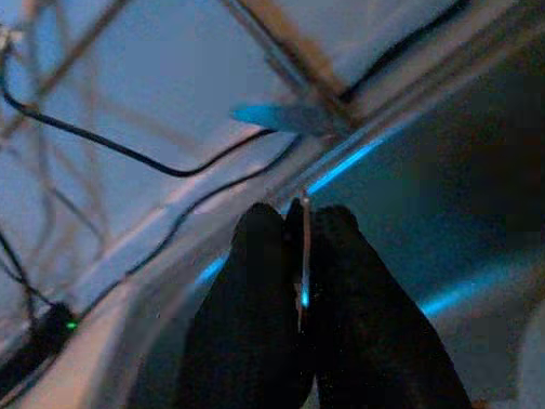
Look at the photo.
**Question:** Does the thin utensil @ <304, 251> or the surface at <165, 276> sit farther from the camera?
**Answer:** the surface at <165, 276>

**Question:** Please tell me the depth of the surface at <17, 1> as seen from the camera. (in millimeters) Write numbers in words.
**Answer:** three hundred twelve millimetres

**Question:** At what distance from the camera does the surface at <454, 116> appear? (in millimeters) Write numbers in words.
**Answer:** three hundred twelve millimetres

**Question:** Can you estimate how far the surface at <17, 1> is from the thin utensil @ <304, 251>? (in millimeters) Write numbers in words.
**Answer:** three hundred forty-five millimetres

